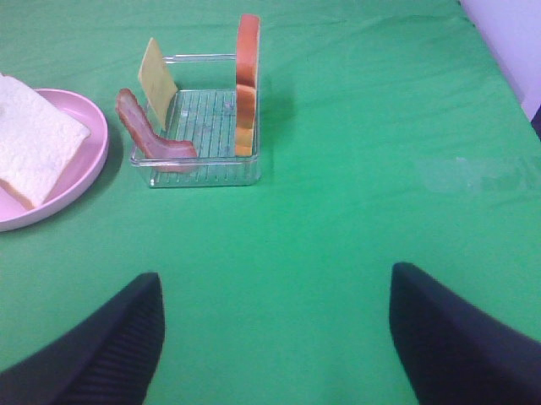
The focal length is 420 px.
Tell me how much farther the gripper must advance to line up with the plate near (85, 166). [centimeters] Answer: About 35.9 cm.
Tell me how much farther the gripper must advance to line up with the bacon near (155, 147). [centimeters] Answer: About 36.8 cm.
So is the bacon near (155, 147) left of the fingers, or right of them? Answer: I'm going with left.
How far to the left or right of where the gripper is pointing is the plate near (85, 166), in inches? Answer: 7.9 in to the left, roughly.
